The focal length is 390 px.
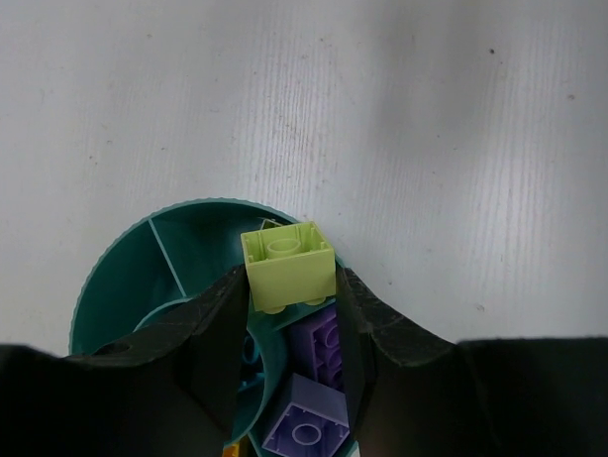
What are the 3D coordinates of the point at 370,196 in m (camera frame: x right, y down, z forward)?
(0.045, -0.022, 0.264)

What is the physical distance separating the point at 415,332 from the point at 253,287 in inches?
2.72

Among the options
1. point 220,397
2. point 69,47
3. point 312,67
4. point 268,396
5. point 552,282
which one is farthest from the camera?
point 69,47

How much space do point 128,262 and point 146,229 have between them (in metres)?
0.025

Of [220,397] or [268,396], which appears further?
[268,396]

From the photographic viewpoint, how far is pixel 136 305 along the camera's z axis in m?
0.225

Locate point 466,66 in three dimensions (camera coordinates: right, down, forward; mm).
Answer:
(109, -108, 259)

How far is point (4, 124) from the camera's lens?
30.5 centimetres

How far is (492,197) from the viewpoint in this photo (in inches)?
9.97

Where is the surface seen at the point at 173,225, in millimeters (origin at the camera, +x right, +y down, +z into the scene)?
(-67, -2, 199)

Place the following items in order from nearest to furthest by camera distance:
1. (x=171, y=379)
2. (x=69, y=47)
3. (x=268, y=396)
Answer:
(x=171, y=379)
(x=268, y=396)
(x=69, y=47)

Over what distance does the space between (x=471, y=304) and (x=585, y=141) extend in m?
0.128

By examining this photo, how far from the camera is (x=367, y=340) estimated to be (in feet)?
0.256

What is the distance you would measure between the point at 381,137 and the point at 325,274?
0.507ft

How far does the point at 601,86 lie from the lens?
0.810ft

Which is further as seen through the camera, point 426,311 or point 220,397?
point 426,311

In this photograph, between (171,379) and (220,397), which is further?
(220,397)

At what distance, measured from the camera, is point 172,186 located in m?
0.284

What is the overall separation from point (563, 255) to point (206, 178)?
0.246 meters

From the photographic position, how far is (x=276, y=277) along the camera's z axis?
13.8 centimetres

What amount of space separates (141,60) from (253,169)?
0.399ft

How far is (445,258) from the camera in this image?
0.256 metres

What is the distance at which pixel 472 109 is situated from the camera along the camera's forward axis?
0.845ft
